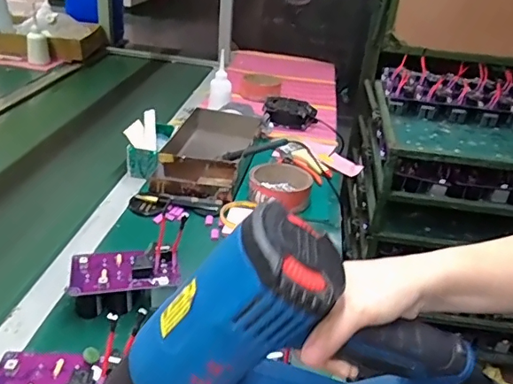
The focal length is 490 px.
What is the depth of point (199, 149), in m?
1.035
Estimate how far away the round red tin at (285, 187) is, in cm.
98.1
